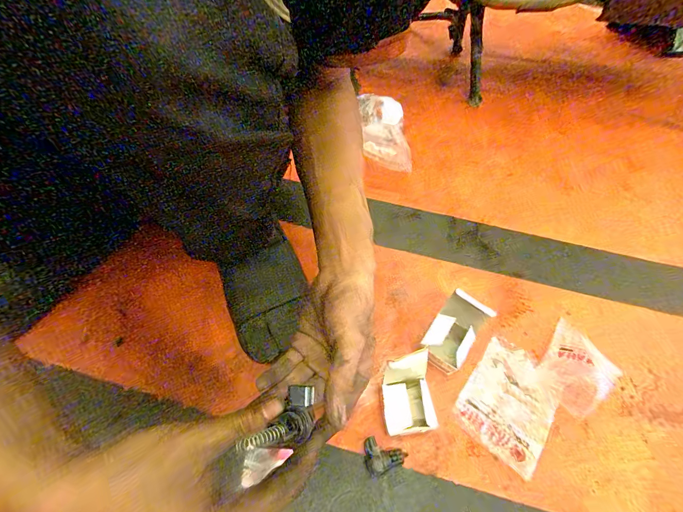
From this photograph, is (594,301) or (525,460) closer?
(525,460)

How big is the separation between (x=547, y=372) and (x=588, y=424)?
0.07m

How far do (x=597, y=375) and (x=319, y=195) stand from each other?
1.393 ft

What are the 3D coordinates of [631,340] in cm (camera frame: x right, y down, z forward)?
(42.5, 12.4, 46.7)

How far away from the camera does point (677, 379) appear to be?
0.43 meters

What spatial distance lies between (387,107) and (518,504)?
650 millimetres

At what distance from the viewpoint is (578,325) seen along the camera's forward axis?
481 millimetres

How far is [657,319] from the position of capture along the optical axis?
1.592ft

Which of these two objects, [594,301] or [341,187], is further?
[594,301]

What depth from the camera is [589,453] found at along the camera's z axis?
382mm

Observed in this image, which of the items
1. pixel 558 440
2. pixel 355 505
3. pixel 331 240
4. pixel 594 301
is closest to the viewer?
pixel 331 240

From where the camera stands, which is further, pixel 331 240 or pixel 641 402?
pixel 641 402

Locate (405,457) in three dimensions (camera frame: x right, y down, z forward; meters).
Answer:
(0.075, 0.236, 0.374)

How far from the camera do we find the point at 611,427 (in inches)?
15.78

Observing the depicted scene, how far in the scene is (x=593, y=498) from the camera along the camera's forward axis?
358mm

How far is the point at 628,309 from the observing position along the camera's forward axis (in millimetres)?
494

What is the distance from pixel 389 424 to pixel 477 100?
0.72m

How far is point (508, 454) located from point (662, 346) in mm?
298

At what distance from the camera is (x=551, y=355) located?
43.7cm

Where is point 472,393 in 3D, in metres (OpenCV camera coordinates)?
(0.171, 0.180, 0.416)

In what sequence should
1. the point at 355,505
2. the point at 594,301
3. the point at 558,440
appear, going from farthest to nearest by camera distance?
the point at 594,301 > the point at 558,440 > the point at 355,505

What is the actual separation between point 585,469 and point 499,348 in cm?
15.6

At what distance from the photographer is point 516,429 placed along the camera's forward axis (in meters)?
0.39
